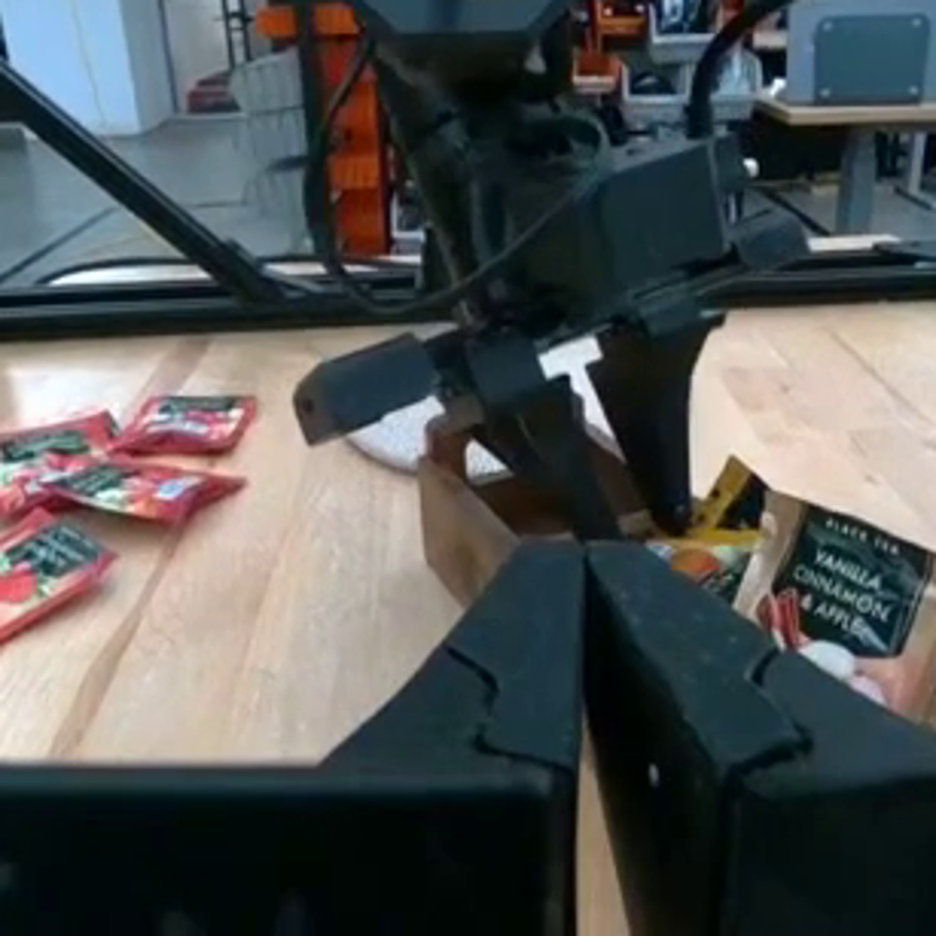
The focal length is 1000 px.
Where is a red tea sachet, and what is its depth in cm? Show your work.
Location: (187, 422)
Opposite edges: (126, 423), (248, 423)
Apparent size = 248 - 126 = 122 px
Physical size ~ 6.9 cm
Distance from the camera = focal length * physical size / apparent size = 1000 * 6.9 / 122 = 56.6 cm
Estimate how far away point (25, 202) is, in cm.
417.2
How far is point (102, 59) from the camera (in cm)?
458.1
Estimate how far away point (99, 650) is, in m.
0.371
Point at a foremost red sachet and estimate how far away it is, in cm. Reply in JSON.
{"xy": [38, 565], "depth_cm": 40.9}
